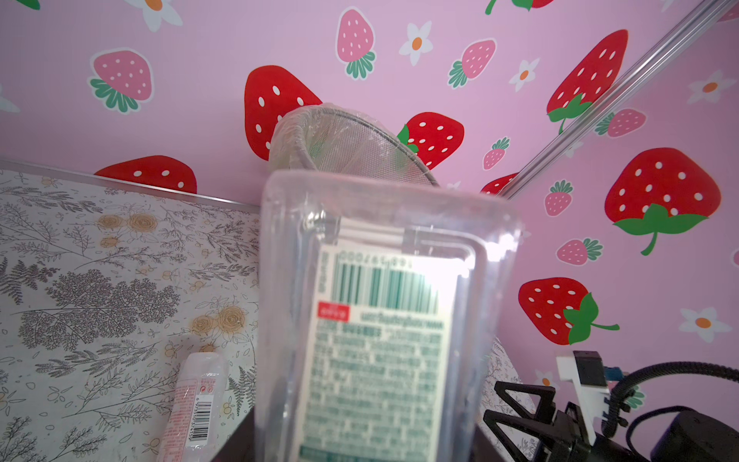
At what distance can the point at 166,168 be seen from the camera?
49.7 centimetres

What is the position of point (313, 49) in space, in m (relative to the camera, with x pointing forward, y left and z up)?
(0.423, 0.075, 0.295)

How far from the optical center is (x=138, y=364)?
0.337 meters

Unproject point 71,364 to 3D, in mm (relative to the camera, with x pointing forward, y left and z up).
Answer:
(306, 342, -134)

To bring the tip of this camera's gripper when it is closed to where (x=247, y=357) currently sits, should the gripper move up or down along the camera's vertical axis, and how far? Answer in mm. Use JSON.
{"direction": "down", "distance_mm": 117}

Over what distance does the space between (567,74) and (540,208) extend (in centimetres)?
32.9

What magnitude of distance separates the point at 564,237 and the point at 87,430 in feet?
3.251

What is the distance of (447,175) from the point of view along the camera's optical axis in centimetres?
73.7

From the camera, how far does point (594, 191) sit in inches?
26.40

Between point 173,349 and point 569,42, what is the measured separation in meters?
0.884

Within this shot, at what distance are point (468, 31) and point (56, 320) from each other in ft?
2.431

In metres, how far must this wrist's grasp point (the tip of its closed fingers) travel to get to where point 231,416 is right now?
0.356

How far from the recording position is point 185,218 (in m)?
0.489

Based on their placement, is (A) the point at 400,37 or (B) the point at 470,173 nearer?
(A) the point at 400,37

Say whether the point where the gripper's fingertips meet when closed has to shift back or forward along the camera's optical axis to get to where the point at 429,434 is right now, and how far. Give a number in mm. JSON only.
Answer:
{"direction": "back", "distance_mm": 39}

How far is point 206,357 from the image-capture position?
328 mm

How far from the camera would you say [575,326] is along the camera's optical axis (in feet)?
2.214

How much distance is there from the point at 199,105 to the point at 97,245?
0.257 m

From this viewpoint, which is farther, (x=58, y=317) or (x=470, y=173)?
(x=470, y=173)

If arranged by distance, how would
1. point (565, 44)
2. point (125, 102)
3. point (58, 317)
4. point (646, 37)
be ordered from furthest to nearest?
point (646, 37), point (565, 44), point (125, 102), point (58, 317)

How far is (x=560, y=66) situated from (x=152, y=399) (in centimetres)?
92.0

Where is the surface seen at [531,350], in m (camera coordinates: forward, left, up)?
(0.754, -0.504, -0.293)

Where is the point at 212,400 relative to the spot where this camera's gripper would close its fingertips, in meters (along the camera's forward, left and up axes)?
(0.213, 0.173, -0.124)

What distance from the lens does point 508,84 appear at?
0.568 m

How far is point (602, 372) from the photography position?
0.310m

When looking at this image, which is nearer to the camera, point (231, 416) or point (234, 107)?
point (231, 416)

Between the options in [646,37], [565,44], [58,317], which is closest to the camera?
[58,317]
